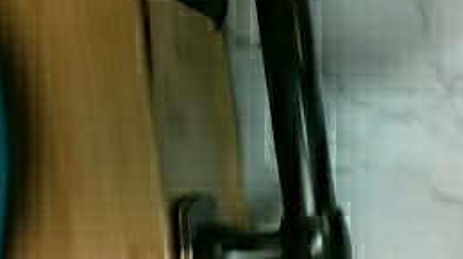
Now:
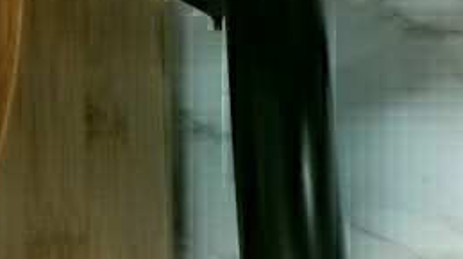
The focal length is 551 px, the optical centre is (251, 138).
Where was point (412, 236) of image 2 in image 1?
[383, 101]
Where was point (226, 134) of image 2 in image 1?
[257, 45]
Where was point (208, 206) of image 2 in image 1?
[251, 93]
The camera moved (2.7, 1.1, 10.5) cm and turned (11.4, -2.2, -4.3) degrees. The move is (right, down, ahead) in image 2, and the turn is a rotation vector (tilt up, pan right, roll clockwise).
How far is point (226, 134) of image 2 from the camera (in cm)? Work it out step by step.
Match in image 1: (257, 45)
Lens distortion: small
Corrected for the turn = (257, 45) rotated by (-11.4, 2.2, 4.3) degrees = (281, 157)
Parallax in x = 281 - 226 = 55 px
Pixels from centre = 281 - 251 = 30 px
Depth = (focal length · move right - pixels from centre · move ahead) / parallax = (551 · 2.7 - 30 · 10.5) / 55 = (1487.7 - 315) / 55 = 1172.7 / 55 = 21.3 cm
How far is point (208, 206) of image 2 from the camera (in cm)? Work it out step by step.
Match in image 1: (251, 93)
Lens distortion: small
Corrected for the turn = (251, 93) rotated by (-11.4, 2.2, 4.3) degrees = (272, 204)
Parallax in x = 272 - 208 = 64 px
Pixels from centre = 272 - 251 = 21 px
Depth = (focal length · move right - pixels from centre · move ahead) / parallax = (551 · 2.7 - 21 · 10.5) / 64 = (1487.7 - 220.5) / 64 = 1267.2 / 64 = 19.8 cm
